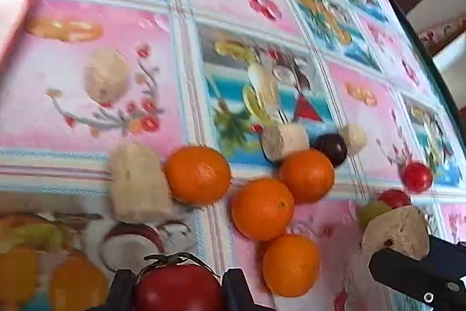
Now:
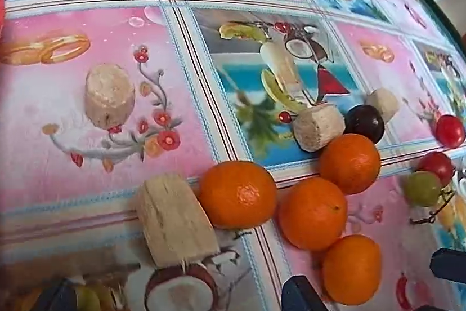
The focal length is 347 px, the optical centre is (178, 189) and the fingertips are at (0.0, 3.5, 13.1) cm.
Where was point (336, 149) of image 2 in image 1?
[295, 160]
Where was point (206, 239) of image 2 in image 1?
[161, 200]
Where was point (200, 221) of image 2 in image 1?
[159, 184]
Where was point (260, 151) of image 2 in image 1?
[228, 152]
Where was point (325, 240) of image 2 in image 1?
[269, 232]
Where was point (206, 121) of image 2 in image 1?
[185, 116]
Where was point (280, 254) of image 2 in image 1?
[227, 239]
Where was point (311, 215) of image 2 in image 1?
[259, 207]
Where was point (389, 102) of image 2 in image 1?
[358, 136]
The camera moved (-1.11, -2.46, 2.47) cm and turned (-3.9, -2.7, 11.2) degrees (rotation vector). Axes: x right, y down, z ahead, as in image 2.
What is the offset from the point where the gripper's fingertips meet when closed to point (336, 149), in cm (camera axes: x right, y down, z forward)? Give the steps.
Match in image 1: (295, 160)
Lens distortion: significant, but it mostly cancels in the depth
With the camera's turn undone = (295, 160) rotated by (3.9, 2.7, -11.2) degrees = (304, 111)
Disparity in y = 111 - 149 = -38 px
Pixels from centre = 111 - 189 = -78 px
Depth = (focal length × move down - pixels from centre × move ahead) / disparity = (347 × (-2.46) - (-78) × 2.47) / (-38) = (-853.62 - (-192.66)) / (-38) = -660.96 / (-38) = 17.4 cm
Right of the camera ≈ 8.6 cm
Down from the camera ≈ -2.2 cm
From the fingertips = (right, down, depth) - fingertips = (8.6, -2.2, 17.4) - (0.0, 3.5, 13.1) = (8.6, -5.7, 4.3) cm
If I closed now, would that point be between the fingertips? no
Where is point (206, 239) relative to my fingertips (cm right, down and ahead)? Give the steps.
Match in image 1: (161, 200)
Lens distortion: small
With the camera's turn undone = (161, 200) rotated by (3.9, 2.7, -11.2) degrees = (177, 178)
Disparity in y = 178 - 239 = -61 px
Pixels from centre = 178 - 189 = -11 px
Depth = (focal length × move down - pixels from centre × move ahead) / disparity = (347 × (-2.46) - (-11) × 2.47) / (-61) = (-853.62 - (-27.17)) / (-61) = -826.45 / (-61) = 13.5 cm
Right of the camera = (x - centre x) × depth / focal length = (206 - 178) × 13.5 / 347 = 1.1 cm
Down from the camera = (y - centre y) × depth / focal length = (239 - 189) × 13.5 / 347 = 1.9 cm
From the fingertips = (right, down, depth) - fingertips = (1.1, 1.9, 13.5) - (0.0, 3.5, 13.1) = (1.1, -1.6, 0.4) cm
If I closed now, would that point be between the fingertips? maybe
